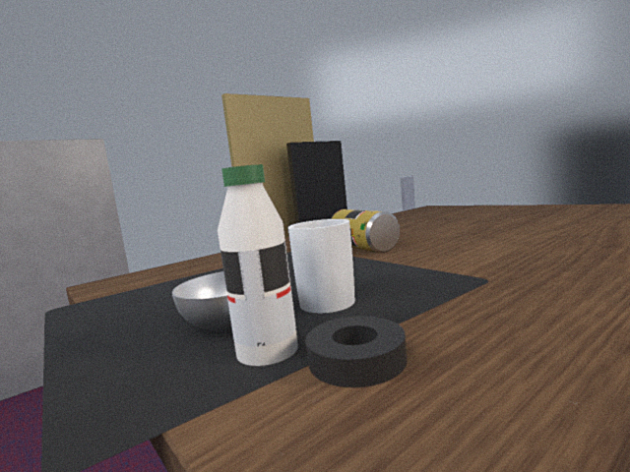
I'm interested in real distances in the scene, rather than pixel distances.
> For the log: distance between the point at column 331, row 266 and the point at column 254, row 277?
0.109 metres.
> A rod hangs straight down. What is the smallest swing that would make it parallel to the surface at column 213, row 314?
17°.
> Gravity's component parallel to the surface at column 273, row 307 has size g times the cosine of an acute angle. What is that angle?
0°.
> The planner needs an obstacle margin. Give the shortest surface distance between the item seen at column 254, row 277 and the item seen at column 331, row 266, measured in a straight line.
0.054 metres.
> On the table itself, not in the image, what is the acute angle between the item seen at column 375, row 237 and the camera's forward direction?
27°.
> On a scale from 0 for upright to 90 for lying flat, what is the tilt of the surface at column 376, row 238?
0°.
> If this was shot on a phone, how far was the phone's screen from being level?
81°.
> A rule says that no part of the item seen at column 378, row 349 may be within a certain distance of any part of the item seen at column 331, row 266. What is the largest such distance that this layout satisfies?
0.063 metres.
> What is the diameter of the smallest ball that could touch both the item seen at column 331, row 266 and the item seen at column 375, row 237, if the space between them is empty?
0.171 metres.
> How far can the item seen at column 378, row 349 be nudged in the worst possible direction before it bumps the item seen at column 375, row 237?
0.285 metres.
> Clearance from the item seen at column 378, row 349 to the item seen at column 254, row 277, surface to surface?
0.016 metres.
